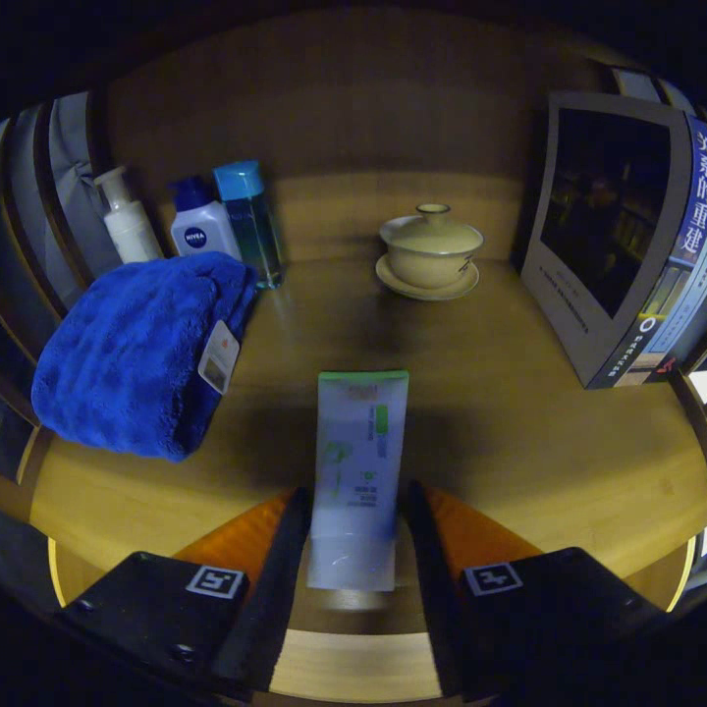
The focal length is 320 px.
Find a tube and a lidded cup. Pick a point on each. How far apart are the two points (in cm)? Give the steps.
Tube: at (356, 471), depth ≈ 14.6 cm
Lidded cup: at (428, 250), depth ≈ 21.6 cm
Gap across the image ≈ 16.1 cm
Depth gap = 21.6 − 14.6 = 7.0 cm
Distance = √(gap across the image² + depth gap²) = √(16.1² + 7.0²) = 17.6 cm
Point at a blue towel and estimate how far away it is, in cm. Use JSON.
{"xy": [136, 353], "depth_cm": 16.7}
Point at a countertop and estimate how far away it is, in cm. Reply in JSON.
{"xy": [510, 412], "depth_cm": 18.9}
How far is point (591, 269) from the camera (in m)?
0.174
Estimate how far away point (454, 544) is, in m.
0.087
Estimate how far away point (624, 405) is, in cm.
18.0
